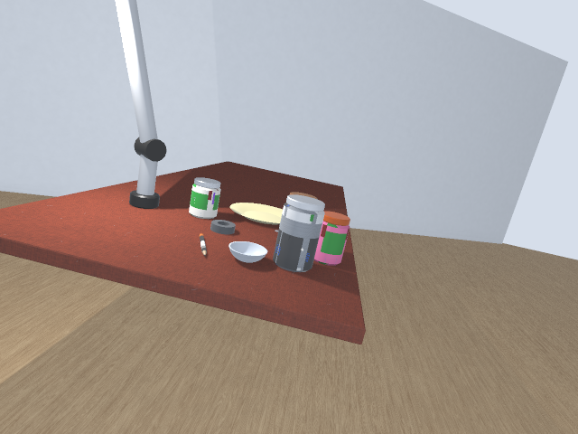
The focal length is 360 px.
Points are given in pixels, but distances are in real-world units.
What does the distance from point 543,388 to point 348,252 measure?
1548 mm

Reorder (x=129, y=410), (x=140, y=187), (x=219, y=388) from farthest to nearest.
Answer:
(x=219, y=388) > (x=129, y=410) > (x=140, y=187)

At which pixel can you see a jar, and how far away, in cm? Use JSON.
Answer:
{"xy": [204, 198], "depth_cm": 97.0}

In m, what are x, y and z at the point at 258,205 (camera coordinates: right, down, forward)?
(-0.103, -0.038, 1.218)

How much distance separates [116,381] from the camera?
49.38 inches

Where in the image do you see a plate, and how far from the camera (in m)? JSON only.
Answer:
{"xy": [258, 212], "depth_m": 1.166}

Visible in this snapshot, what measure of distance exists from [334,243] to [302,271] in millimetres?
110

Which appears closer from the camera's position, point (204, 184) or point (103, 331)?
point (204, 184)

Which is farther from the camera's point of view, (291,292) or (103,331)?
(103,331)

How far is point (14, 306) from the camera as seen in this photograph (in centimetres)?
154.0

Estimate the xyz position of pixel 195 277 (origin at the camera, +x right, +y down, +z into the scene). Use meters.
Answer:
(-0.167, 0.107, 0.637)

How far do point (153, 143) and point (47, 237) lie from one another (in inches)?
14.16

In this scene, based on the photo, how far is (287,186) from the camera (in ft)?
6.038

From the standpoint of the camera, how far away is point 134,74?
85.9 cm

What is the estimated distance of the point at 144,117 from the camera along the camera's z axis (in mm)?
905

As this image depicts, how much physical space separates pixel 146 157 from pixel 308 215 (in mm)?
492

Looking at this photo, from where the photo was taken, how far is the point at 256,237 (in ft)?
3.042

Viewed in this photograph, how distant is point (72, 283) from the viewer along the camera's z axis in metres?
1.808

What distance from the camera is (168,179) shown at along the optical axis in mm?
1405
